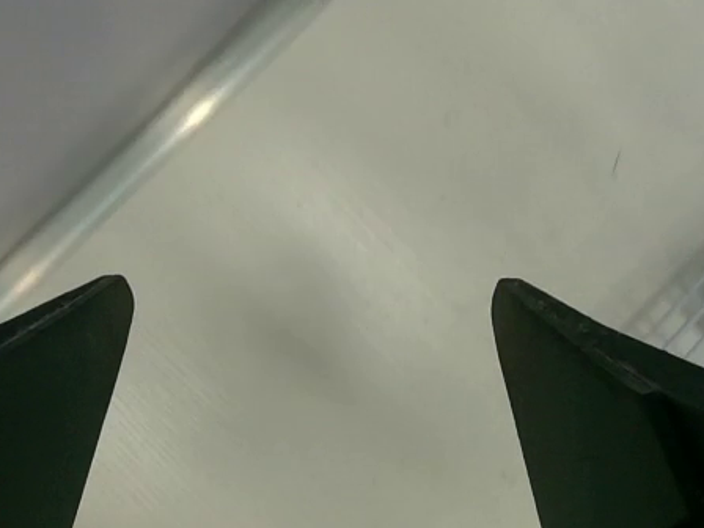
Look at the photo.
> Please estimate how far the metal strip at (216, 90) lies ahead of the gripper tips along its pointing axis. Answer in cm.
Approximately 22 cm
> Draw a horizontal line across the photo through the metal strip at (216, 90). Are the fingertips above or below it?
Below
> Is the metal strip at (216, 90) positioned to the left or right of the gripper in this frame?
Left
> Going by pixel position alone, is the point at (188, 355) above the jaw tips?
No
